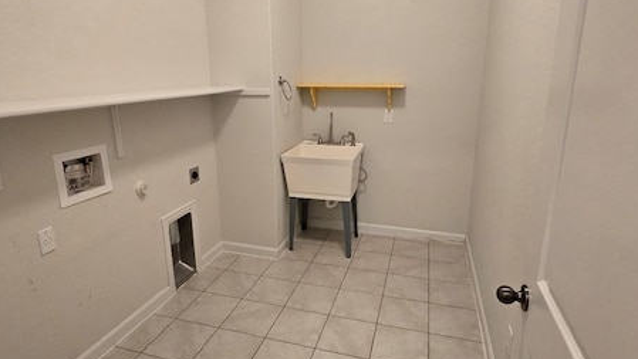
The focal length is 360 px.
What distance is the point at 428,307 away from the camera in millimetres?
2272

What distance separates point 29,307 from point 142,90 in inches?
45.5

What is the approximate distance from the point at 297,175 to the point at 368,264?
0.86 metres

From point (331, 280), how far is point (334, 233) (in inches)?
29.2

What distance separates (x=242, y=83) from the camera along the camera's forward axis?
8.20 ft

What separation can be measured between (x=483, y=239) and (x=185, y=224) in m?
1.98

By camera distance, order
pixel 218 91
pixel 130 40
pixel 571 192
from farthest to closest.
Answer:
pixel 218 91, pixel 130 40, pixel 571 192

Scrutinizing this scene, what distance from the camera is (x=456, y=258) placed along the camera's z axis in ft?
9.29

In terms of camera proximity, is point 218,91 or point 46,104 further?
point 218,91

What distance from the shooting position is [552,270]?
725 mm

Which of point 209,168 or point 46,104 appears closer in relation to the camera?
point 46,104

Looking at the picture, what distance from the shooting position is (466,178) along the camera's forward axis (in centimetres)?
292

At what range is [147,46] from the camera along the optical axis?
6.45ft

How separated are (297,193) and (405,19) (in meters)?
1.58

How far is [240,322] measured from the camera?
213cm

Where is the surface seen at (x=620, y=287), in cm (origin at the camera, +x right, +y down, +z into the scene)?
(40, 14, 49)

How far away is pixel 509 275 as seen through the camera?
1550mm

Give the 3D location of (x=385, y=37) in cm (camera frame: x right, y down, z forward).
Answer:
(53, -113, 277)

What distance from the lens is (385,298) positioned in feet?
7.71

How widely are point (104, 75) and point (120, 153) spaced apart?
40cm

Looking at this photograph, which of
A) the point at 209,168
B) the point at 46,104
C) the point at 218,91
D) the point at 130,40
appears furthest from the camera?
the point at 209,168

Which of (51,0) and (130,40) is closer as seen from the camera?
(51,0)

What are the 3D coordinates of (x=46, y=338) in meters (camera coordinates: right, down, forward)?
(-1.18, 0.68, 1.58)
